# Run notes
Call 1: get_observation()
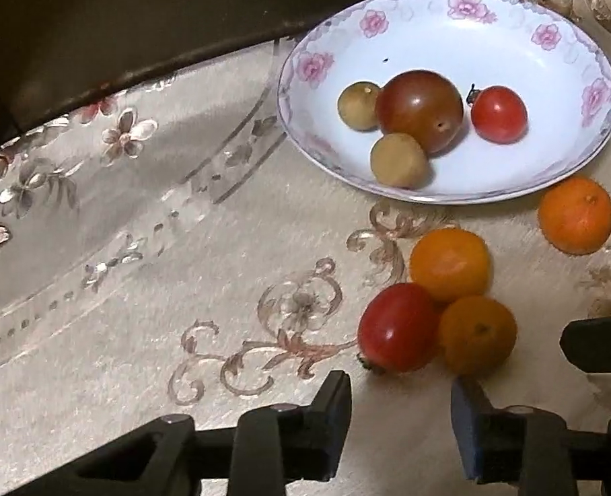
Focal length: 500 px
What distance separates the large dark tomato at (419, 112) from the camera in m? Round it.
~0.22 m.
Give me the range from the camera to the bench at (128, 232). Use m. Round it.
~0.27 m.
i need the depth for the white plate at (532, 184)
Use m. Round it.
~0.19 m.
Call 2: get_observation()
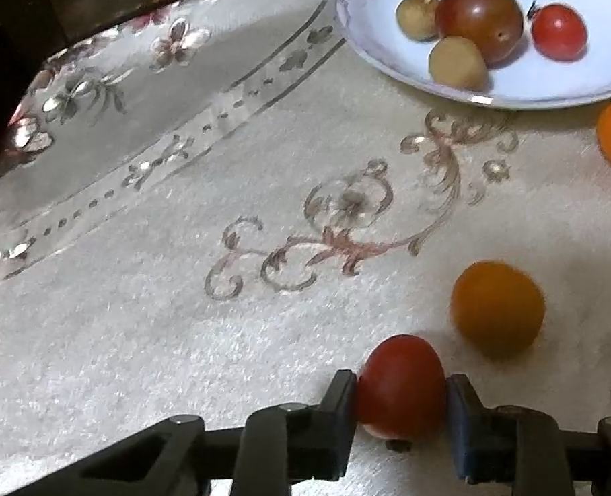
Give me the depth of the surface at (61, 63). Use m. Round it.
~0.33 m.
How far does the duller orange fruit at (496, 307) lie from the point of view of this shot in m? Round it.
~0.15 m.
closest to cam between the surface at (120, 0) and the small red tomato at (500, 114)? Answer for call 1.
The small red tomato at (500, 114).
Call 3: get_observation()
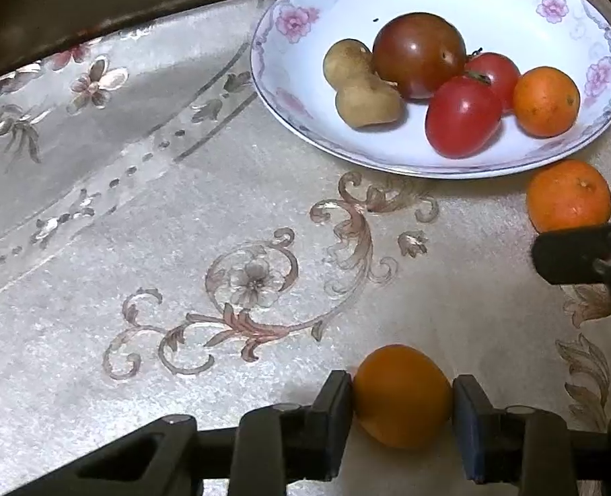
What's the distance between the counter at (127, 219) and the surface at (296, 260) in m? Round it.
~0.09 m.
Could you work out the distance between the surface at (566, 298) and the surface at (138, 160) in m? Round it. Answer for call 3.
~0.21 m.
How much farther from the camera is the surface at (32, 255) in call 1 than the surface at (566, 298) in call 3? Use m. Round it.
0.10 m.
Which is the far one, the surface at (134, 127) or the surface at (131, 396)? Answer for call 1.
The surface at (134, 127).
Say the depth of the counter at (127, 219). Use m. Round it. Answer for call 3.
~0.22 m.
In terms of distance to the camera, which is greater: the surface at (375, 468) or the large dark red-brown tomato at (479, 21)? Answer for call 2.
The large dark red-brown tomato at (479, 21).
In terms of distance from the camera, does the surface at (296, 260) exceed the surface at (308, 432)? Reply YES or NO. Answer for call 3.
YES.
